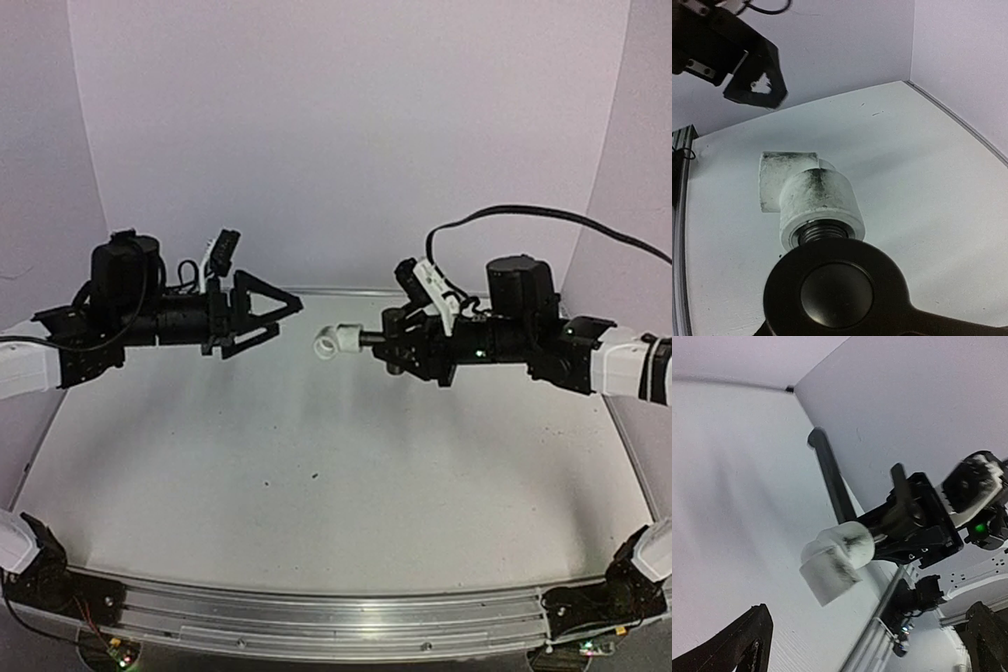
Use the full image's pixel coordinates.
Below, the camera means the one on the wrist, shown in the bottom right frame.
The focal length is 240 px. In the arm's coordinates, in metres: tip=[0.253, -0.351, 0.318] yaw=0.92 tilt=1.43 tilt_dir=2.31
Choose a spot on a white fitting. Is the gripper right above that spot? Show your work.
White fitting: pixel (832, 560)
Going straight down, the gripper lands at: (693, 649)
Offset right in the image ≈ 0.011 m
Offset up in the image ≈ 0.060 m
Image right, in the arm's axes = (cos(yaw), sin(yaw)) = (cos(0.92), sin(0.92)) = (0.606, 0.796)
Image up, in the arm's axes = (-sin(yaw), cos(yaw)) = (-0.796, 0.606)
Move = offset right * image right + offset up * image up = 0.011 * (0.606, 0.796) + 0.060 * (-0.796, 0.606) = (-0.041, 0.045) m
Goal = tip + move = (0.253, -0.351) + (-0.041, 0.045) = (0.212, -0.306) m
Length of the move = sqrt((-0.041)^2 + 0.045^2) = 0.061 m
Lined up (within 0.02 m)? 0.061 >= 0.02, so no
